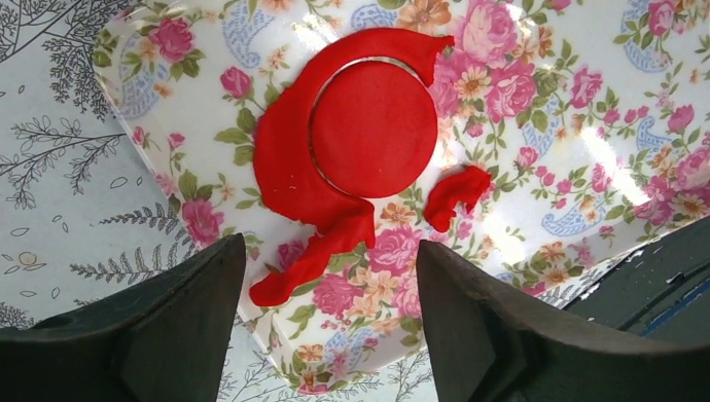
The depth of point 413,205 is 9in.
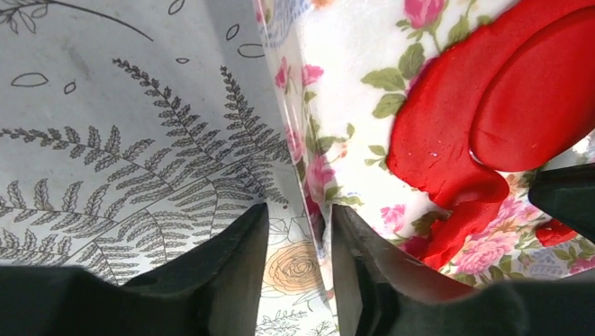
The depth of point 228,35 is 4in.
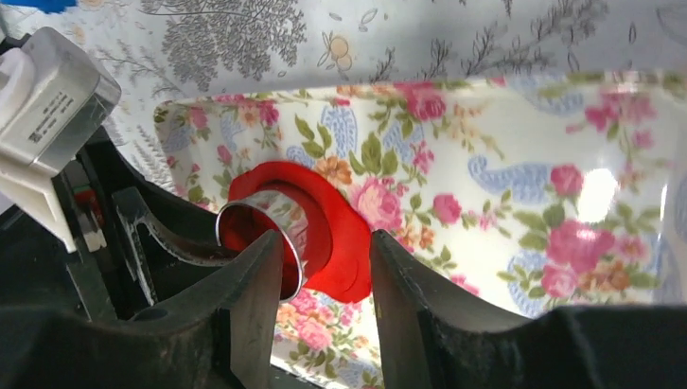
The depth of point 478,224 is 8in.
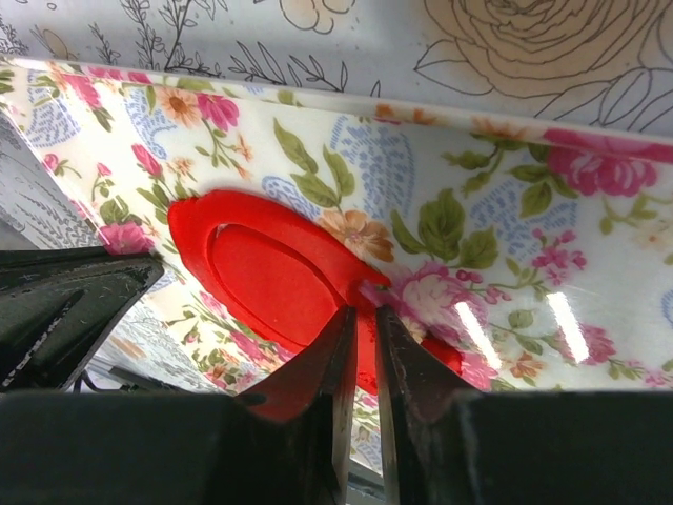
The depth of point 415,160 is 4in.
